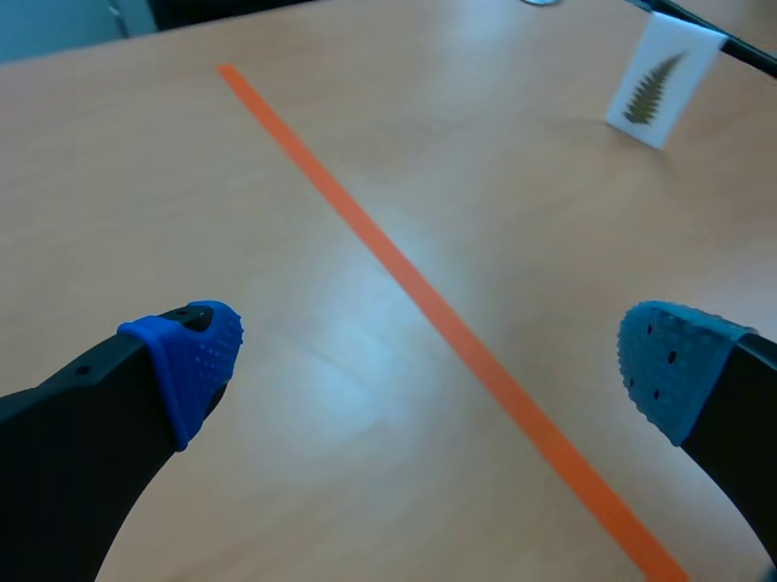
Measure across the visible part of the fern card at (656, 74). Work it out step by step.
True size ≈ 6.2 cm
Opposite edges: (631, 61), (692, 93)
Size in pixels = √((692 − 631)² + (93 − 61)²) = 69 px
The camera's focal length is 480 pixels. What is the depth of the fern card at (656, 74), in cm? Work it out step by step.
Distance = focal length × true size ÷ size in pixels = 480 × 6.2 ÷ 69 = 43.1 cm
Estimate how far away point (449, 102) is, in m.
0.458
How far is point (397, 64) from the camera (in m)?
0.486
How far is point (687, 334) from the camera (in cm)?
8.8
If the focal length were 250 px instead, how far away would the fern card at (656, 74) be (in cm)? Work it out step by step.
Distance = focal length × true size ÷ size in pixels = 250 × 6.2 ÷ 69 = 22.5 cm
